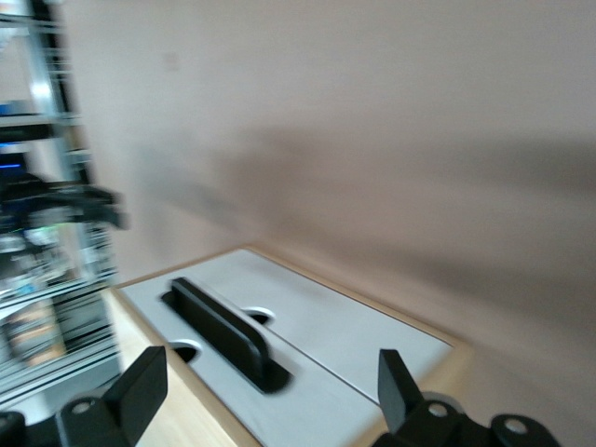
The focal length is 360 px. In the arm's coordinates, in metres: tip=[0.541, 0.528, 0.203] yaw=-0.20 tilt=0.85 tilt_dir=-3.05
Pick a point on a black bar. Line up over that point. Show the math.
Black bar: pixel (223, 331)
Where the gripper would land: (467, 240)
Offset right in the picture ≈ -0.119 m
Offset up in the picture ≈ -0.068 m
Picture right, in the arm's axes = (cos(yaw), sin(yaw)) = (cos(-0.20), sin(-0.20)) = (0.980, -0.199)
Picture up, in the arm's axes = (-sin(yaw), cos(yaw)) = (0.199, 0.980)
Move = offset right × picture right + offset up × picture up = -0.119 × (0.980, -0.199) + (-0.068) × (0.199, 0.980) = (-0.130, -0.043) m
Target = tip + move = (0.541, 0.528) + (-0.130, -0.043) = (0.411, 0.485) m
Length of the move = √((-0.130)² + (-0.043)²) = 0.137 m
Lined up before the move (within 0.02 m)? 0.137 ≥ 0.02, so no
